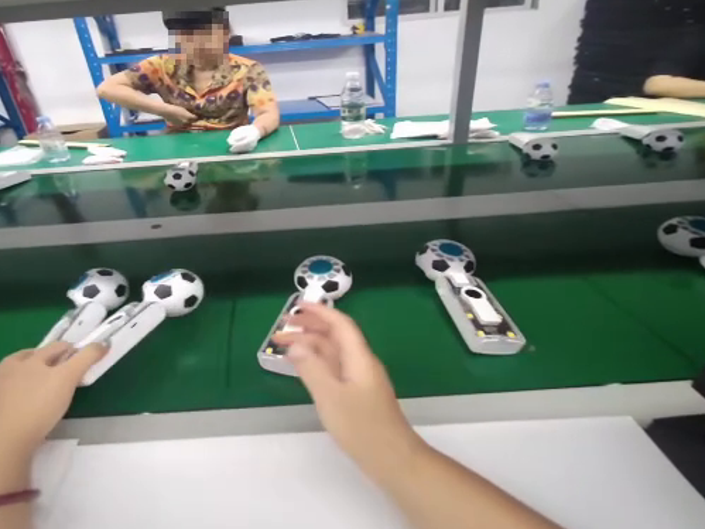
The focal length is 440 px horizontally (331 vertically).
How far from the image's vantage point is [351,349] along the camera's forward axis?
1.128ft

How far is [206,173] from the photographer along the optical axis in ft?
4.789

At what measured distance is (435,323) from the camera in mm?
531

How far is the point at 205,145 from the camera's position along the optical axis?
120.4 centimetres

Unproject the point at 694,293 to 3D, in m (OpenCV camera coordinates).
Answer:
(0.373, 0.030, 0.608)

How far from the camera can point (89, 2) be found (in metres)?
1.241

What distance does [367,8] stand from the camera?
286.6cm

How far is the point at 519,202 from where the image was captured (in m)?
0.825

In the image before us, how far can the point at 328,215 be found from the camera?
899 mm

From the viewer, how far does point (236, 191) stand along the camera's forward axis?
1.621 meters
